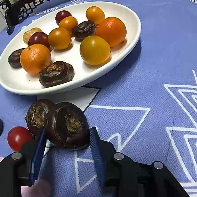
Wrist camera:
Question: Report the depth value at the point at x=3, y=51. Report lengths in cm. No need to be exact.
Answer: 21

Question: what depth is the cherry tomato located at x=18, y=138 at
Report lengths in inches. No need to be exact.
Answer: 4

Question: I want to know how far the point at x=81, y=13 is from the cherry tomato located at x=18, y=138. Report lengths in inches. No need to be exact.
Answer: 11

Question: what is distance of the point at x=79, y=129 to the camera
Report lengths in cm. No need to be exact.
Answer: 11

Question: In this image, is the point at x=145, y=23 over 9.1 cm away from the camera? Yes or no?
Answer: Yes.

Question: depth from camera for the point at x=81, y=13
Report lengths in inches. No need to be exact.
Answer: 10

